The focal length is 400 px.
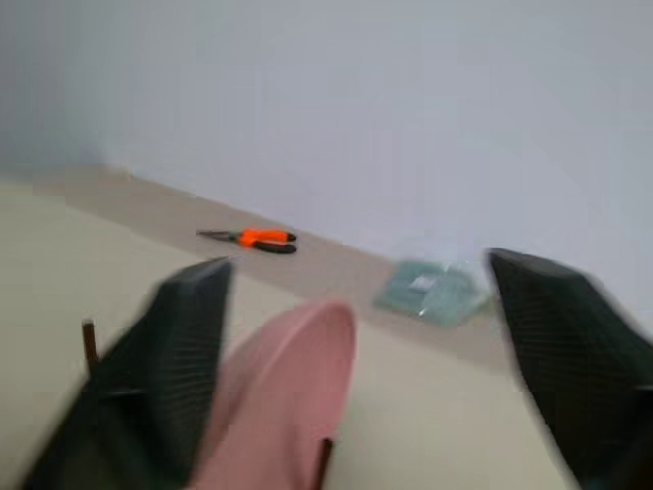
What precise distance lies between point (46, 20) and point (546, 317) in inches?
42.32

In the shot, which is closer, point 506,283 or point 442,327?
point 506,283

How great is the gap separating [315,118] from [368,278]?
0.268 meters

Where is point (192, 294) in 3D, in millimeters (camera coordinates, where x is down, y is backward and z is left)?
(9, -73, 23)

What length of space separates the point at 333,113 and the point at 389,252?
0.241 metres

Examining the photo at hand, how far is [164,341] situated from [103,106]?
93.2 cm

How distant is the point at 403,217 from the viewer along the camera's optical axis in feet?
2.091

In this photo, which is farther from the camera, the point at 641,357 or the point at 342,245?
the point at 342,245

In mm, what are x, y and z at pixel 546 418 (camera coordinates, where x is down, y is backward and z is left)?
(33, -75, -43)

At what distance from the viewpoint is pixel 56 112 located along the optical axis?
88.3 cm

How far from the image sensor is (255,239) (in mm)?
650

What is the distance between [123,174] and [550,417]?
0.938 m

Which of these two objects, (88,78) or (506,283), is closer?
(506,283)

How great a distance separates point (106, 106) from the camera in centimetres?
82.9

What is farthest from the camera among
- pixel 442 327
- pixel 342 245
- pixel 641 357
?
pixel 342 245

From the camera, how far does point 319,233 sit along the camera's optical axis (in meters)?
0.713

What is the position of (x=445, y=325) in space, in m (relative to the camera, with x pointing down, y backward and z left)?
(0.098, -0.490, -0.152)

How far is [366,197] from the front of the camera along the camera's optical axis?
2.138 ft

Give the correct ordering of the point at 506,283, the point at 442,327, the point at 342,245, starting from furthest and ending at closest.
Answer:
the point at 342,245 > the point at 442,327 > the point at 506,283

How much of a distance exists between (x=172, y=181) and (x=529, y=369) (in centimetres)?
82.6

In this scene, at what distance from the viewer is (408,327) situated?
479mm

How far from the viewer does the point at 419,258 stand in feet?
2.111

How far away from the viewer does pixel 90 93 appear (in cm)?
83.4
